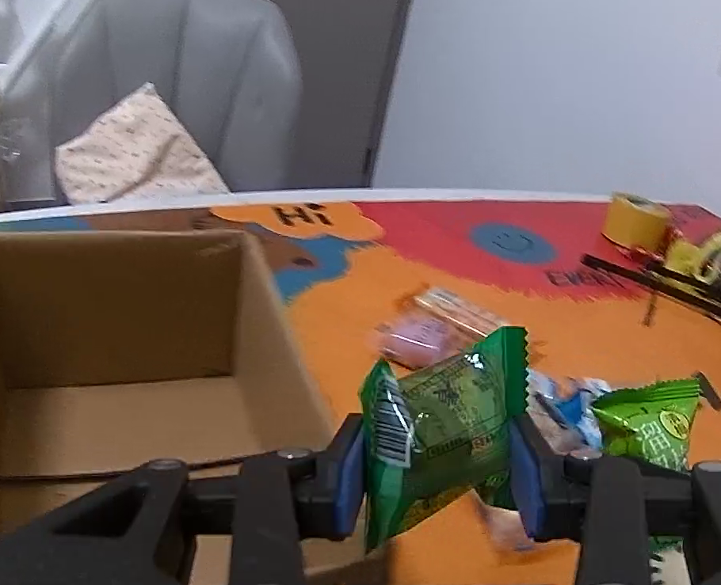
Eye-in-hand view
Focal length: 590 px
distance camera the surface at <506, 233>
0.625 m

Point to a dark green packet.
<448, 433>

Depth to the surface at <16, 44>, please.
1.447 m

